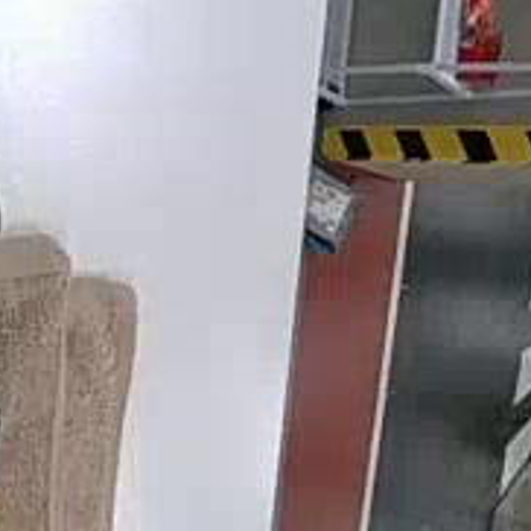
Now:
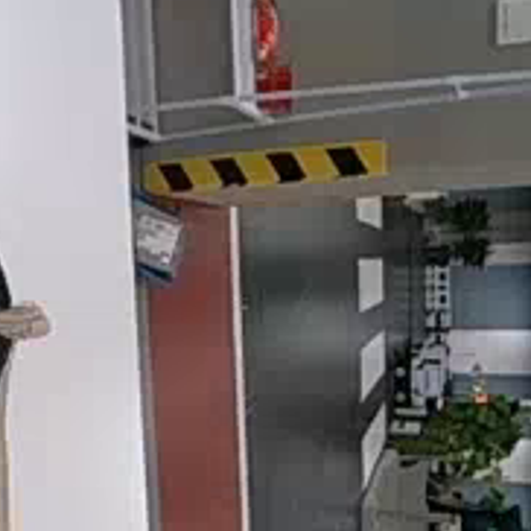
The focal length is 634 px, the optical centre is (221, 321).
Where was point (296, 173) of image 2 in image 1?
[486, 154]
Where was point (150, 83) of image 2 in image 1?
[343, 41]
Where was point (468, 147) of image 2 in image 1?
out of view
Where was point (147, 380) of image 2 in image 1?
[292, 346]
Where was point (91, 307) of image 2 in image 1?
[253, 283]
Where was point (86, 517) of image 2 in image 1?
[215, 491]
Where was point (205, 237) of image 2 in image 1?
[375, 211]
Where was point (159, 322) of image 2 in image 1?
[313, 290]
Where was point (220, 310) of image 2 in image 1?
[378, 287]
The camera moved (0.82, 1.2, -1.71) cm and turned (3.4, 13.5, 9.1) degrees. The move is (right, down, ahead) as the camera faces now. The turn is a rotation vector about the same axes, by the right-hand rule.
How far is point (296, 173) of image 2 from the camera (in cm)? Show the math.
Same point in image 1: (486, 154)
Lens distortion: small
Corrected for the turn = (486, 154) rotated by (-3.4, -13.5, -9.1) degrees = (298, 177)
Shift in y = 177 − 173 = 4 px, too small to triangulate
Depth ≈ 196.3 cm
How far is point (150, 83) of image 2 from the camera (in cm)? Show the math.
Same point in image 1: (343, 41)
Lens distortion: small
Corrected for the turn = (343, 41) rotated by (-3.4, -13.5, -9.1) degrees = (150, 84)
Shift in y = 84 − 83 = 1 px, too small to triangulate
Depth ≈ 200.7 cm
